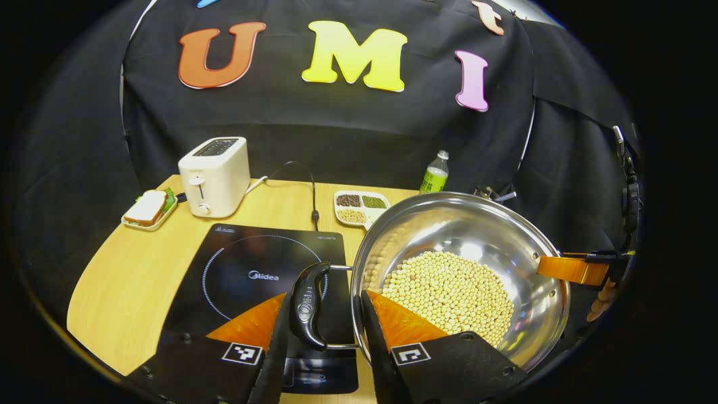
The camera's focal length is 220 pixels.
Please tell me the depth of the spot at (279, 308) as seen from the camera. Report lengths in cm.
Answer:
The depth is 10.8 centimetres.
Please tell me the depth of the spot at (474, 227) as seen from the camera. Report lengths in cm.
Answer:
The depth is 23.7 centimetres.
Please tell me the depth of the spot at (213, 201) as seen from the camera. Report lengths in cm.
Answer:
The depth is 38.5 centimetres.
Please tell me the depth of the spot at (316, 72) as seen from the camera. Report lengths in cm.
Answer:
The depth is 55.5 centimetres.
Please tell me the depth of the spot at (376, 107) as seen from the camera. Report lengths in cm.
Answer:
The depth is 65.1 centimetres.
Please tell me the depth of the spot at (374, 247) as seen from the camera. Report lengths in cm.
Answer:
The depth is 17.7 centimetres.
what depth is the spot at (247, 221) at
Report lengths in cm.
Answer:
Close to 43.7 centimetres.
